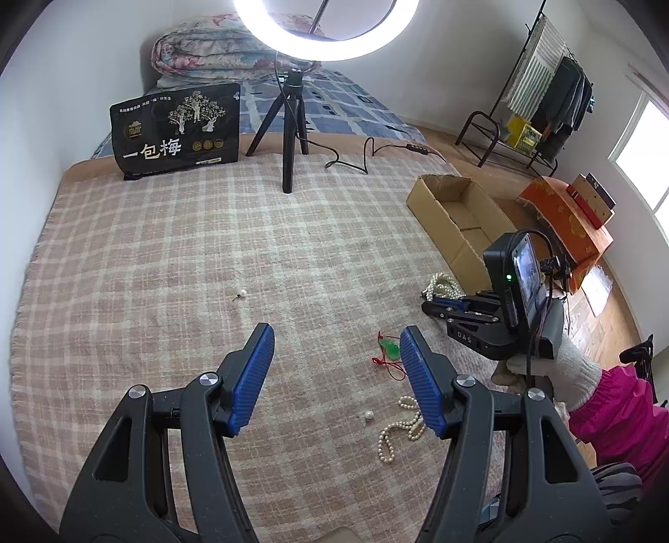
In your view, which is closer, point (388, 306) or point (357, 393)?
point (357, 393)

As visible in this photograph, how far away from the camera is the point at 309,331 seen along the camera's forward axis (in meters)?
0.272

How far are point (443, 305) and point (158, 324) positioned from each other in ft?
1.099

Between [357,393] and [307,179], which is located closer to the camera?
[357,393]

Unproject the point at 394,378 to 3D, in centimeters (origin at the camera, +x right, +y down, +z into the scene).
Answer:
(6.6, 12.8, 26.1)

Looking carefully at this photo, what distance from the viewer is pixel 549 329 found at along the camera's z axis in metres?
0.171

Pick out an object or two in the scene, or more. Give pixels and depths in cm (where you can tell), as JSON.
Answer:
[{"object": "green pendant", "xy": [391, 348], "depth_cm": 28.0}, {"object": "loose pearl stud", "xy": [368, 415], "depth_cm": 22.5}, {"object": "thin pearl string", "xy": [397, 424]}]

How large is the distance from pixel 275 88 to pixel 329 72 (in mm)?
616

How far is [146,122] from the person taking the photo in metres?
0.291

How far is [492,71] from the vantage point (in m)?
1.428

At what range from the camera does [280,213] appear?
37.0cm

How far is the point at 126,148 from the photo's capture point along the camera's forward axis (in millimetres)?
297

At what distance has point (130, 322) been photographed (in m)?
0.215

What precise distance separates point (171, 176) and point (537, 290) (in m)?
0.548

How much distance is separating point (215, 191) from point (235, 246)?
126 millimetres

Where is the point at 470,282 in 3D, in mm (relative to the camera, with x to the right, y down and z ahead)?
(202, 29, 347)

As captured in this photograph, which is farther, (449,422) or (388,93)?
(388,93)

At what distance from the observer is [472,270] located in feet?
1.110
